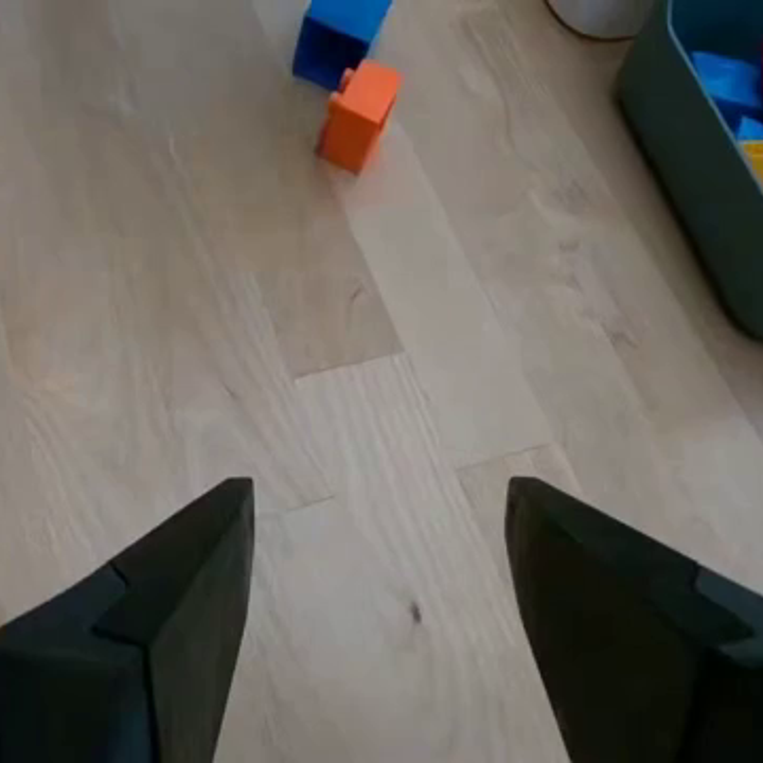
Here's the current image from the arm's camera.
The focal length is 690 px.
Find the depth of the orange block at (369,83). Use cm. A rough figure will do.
about 28 centimetres

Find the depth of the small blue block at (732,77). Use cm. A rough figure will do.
about 33 centimetres

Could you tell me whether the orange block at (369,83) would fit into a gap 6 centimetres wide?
yes

